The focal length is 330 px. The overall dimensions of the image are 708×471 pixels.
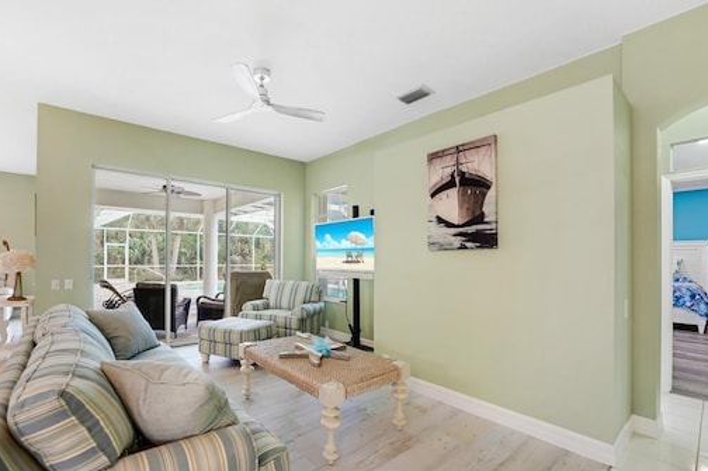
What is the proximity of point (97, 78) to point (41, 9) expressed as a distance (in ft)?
3.11

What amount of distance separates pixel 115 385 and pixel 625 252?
331cm

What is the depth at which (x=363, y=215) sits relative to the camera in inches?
206

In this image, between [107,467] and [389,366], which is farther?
[389,366]

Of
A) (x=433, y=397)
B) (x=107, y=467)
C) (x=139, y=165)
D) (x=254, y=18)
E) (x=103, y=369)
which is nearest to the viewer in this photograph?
(x=107, y=467)

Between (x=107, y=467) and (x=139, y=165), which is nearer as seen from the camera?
(x=107, y=467)

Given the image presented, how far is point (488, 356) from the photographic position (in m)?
2.87

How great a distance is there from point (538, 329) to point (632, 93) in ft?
6.63

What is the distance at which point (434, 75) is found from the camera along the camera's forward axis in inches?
138

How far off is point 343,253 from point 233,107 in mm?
2349

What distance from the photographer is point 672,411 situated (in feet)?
10.2

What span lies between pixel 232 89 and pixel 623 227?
3.65 m

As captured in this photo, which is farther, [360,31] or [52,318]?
[360,31]

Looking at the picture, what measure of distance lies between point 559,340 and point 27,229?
929cm

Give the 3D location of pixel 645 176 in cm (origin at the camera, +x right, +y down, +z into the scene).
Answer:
(217, -43, 280)

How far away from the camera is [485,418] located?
2.81 meters

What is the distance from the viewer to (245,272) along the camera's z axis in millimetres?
5217

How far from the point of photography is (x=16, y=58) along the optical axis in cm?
282

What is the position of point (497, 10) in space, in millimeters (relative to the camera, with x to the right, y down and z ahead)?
(1021, -1628, 2669)

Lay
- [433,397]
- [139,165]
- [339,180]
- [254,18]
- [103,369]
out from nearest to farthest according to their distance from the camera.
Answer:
[103,369], [254,18], [433,397], [139,165], [339,180]

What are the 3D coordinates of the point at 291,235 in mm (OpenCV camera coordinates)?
(-1191, 23, 6009)

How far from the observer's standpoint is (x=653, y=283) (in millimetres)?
2732

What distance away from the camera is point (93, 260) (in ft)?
12.8
